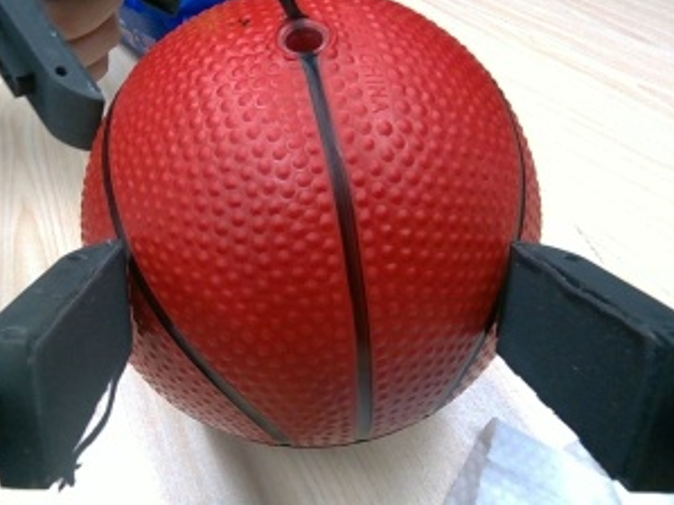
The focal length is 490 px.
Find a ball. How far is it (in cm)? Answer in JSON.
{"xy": [312, 190], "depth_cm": 7.9}
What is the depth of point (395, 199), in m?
0.079
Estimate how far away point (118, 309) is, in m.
0.087
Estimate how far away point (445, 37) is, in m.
0.096
